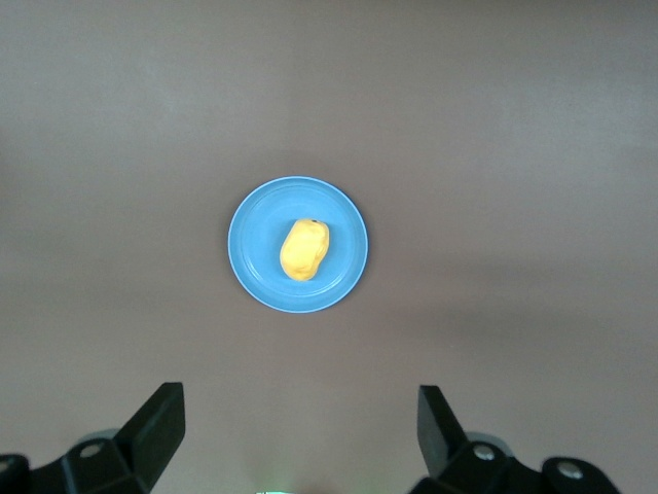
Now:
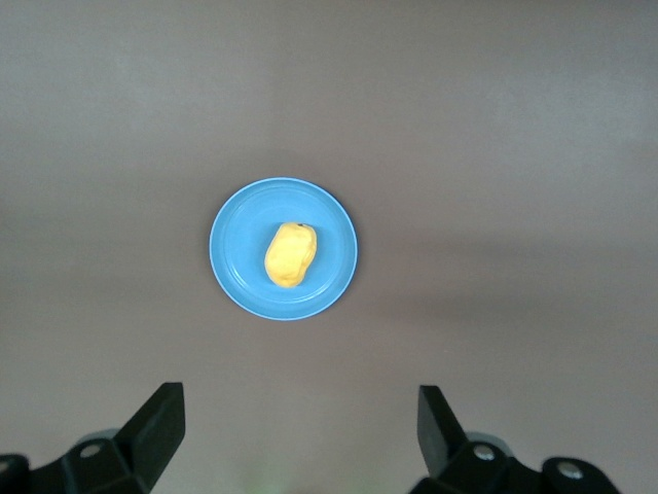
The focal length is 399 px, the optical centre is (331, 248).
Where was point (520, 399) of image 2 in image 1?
[525, 395]
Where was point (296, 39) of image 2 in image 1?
[313, 48]
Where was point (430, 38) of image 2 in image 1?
[438, 48]
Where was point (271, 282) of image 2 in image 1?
[286, 276]
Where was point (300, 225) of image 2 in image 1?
[314, 221]
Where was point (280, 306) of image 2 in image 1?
[293, 299]
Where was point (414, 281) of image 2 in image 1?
[422, 277]
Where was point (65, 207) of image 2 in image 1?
[93, 203]
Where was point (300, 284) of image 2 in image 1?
[313, 278]
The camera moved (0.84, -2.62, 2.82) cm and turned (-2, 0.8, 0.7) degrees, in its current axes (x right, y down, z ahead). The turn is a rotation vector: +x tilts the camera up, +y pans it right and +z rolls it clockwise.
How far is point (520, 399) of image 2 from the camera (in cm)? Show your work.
Match in image 1: (525, 395)
Lens distortion: small
Without the rotation = (525, 395) rotated by (2, -0.8, -0.7) degrees = (518, 376)
Disparity in y = 376 - 399 = -23 px
Pixels from centre = 376 - 248 = 128 px
Depth = (focal length × move down - pixels from centre × move ahead) / disparity = (399 × (-2.62) - 128 × 2.82) / (-23) = (-1045.38 - 360.96) / (-23) = -1406.34 / (-23) = 61.1 cm
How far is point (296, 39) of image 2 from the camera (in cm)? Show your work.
Match in image 1: (313, 48)
Lens distortion: small
Without the rotation = (313, 48) rotated by (2, -0.8, -0.7) degrees = (304, 30)
Disparity in y = 30 - 39 = -9 px, too small to triangulate
Depth ≈ 49.5 cm
